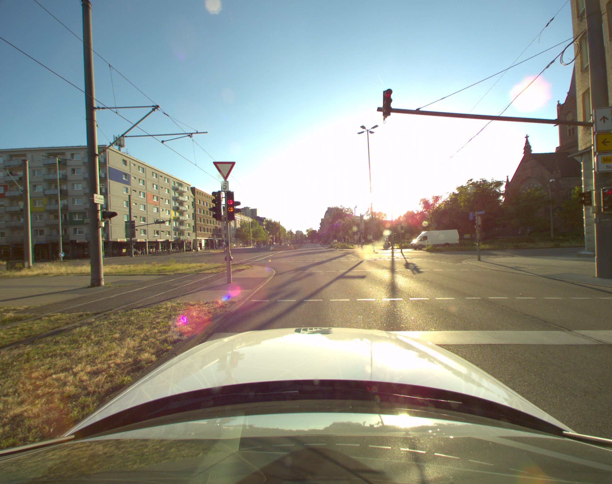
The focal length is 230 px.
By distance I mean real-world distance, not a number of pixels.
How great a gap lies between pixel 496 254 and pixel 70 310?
27624 millimetres

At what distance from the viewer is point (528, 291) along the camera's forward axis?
6.76 metres

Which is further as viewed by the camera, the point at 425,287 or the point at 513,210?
the point at 513,210

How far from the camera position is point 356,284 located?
806cm

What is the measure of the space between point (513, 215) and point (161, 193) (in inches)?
3089

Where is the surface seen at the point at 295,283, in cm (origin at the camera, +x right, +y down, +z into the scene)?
(-56, 156, 843)

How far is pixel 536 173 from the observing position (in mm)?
65920

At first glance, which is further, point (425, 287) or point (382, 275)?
point (382, 275)

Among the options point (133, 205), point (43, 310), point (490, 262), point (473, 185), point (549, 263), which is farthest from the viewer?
point (133, 205)

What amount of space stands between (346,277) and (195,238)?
75667mm

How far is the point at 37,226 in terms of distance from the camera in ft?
142

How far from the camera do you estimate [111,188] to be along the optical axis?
1735 inches

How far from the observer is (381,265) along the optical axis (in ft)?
46.5

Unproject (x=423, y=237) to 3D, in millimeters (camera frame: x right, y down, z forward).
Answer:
(17735, -477, 35807)

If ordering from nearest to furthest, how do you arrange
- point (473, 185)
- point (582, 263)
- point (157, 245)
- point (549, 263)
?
point (582, 263) < point (549, 263) < point (473, 185) < point (157, 245)

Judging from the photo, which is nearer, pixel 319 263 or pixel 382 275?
pixel 382 275

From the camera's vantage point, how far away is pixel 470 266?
13.3 m

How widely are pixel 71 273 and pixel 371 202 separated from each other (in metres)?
25.8

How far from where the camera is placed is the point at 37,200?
43.3 meters

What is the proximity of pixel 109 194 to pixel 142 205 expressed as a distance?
917 cm

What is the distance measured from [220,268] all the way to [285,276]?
19.9 feet

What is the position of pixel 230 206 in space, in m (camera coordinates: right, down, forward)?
(-2.98, -1.27, 8.60)

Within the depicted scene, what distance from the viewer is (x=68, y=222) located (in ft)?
142
